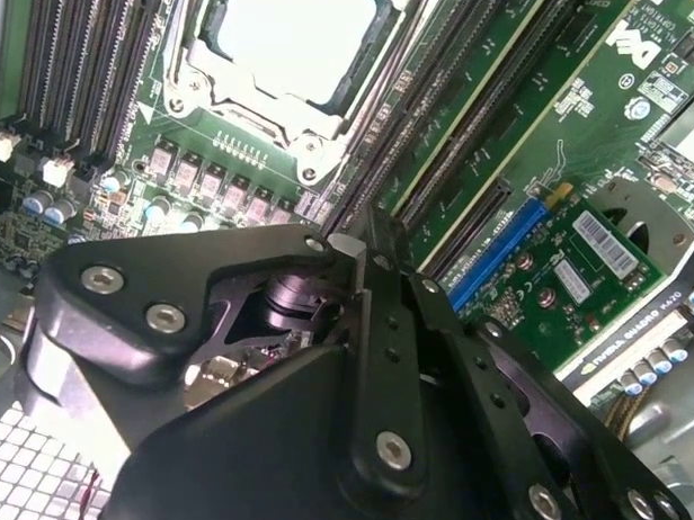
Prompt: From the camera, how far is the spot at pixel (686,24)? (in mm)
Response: Around 147 mm

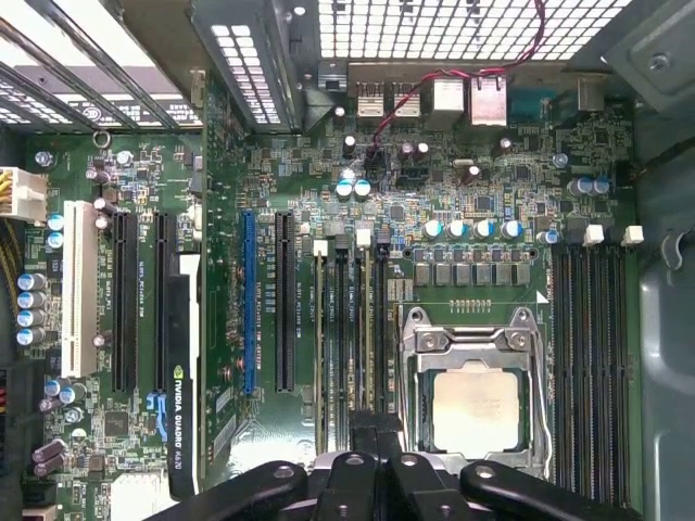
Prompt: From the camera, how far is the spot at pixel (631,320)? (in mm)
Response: Around 225 mm

